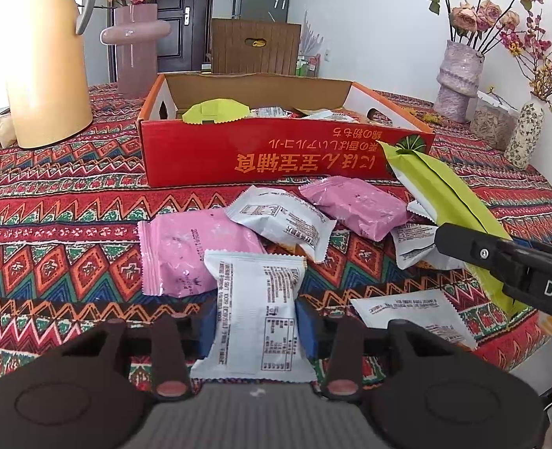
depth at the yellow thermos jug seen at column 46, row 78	0.275 m.
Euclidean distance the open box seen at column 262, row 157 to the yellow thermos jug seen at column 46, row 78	0.332 m.
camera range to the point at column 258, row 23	1.078 m.
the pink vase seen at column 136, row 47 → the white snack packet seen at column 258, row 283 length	0.556 m.
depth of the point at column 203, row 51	3.910 m.
